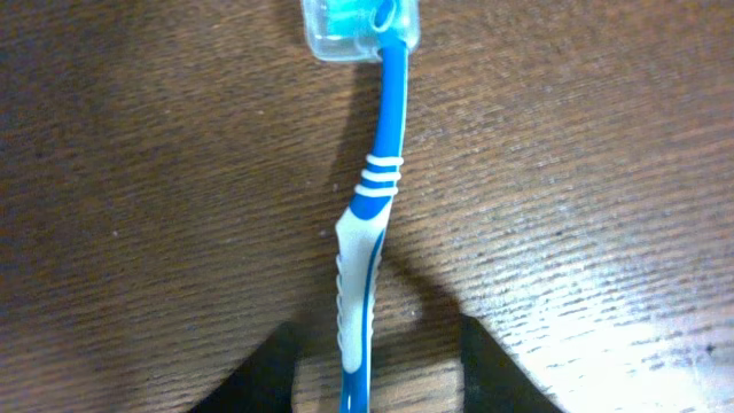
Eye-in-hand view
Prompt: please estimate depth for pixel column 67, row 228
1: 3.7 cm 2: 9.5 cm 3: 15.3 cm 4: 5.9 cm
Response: 2

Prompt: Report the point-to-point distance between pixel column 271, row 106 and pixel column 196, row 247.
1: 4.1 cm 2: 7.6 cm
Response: 1

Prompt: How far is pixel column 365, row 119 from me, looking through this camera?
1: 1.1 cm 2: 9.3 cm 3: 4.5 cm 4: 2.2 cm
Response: 2

